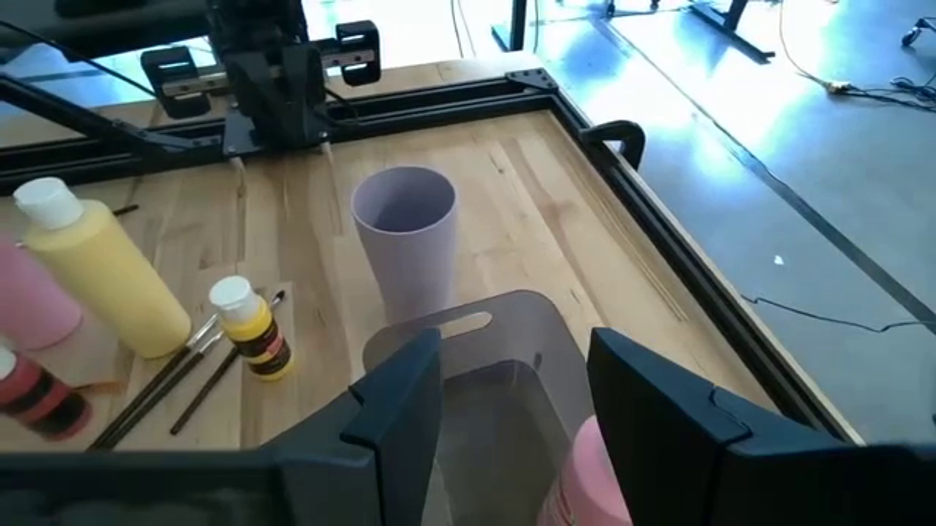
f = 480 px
Is the tall yellow bottle @ column 76, row 238 at a distance of less than 20 centimeters from the tips of the gripper fingers? Answer yes or no.
no

